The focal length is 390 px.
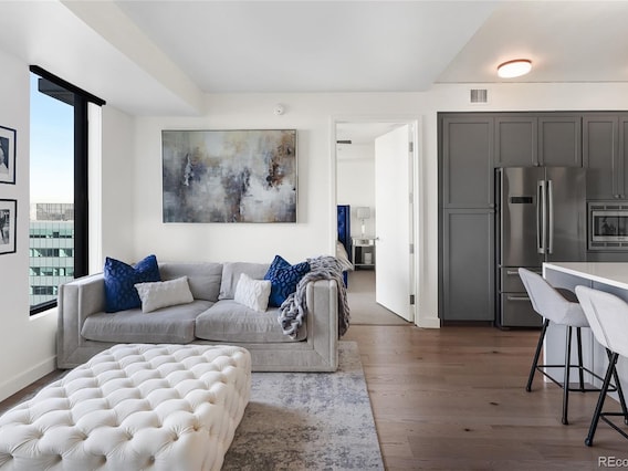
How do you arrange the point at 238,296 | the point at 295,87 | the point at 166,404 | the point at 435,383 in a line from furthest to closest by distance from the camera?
the point at 295,87 → the point at 238,296 → the point at 435,383 → the point at 166,404

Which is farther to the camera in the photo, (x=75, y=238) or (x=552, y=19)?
(x=75, y=238)

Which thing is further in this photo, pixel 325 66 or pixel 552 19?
pixel 325 66

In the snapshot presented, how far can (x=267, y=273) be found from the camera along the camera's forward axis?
3600mm

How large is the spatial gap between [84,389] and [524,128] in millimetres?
4579

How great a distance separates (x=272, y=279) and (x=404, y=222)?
1801 mm

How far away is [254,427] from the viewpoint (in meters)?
2.24

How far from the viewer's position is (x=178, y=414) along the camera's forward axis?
1548mm

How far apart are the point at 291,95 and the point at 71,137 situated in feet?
7.13

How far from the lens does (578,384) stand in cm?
279

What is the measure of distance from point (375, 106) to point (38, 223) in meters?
3.35

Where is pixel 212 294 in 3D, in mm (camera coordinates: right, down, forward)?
(-968, 567, 3746)

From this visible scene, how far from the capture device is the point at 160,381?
1.85 m

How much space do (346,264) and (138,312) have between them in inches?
174

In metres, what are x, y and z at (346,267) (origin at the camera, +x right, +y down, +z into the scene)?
(0.59, 0.57, 7.06)

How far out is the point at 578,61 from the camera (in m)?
3.71

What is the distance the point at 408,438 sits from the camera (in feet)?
7.07

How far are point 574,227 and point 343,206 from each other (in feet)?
16.6

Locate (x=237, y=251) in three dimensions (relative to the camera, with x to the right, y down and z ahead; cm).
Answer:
(-85, 18, 431)

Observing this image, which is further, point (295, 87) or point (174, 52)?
point (295, 87)

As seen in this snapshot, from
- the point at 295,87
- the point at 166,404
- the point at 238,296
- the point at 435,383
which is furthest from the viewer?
the point at 295,87

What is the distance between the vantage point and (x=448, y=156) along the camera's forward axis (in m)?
4.28

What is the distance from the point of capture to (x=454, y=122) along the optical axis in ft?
14.0
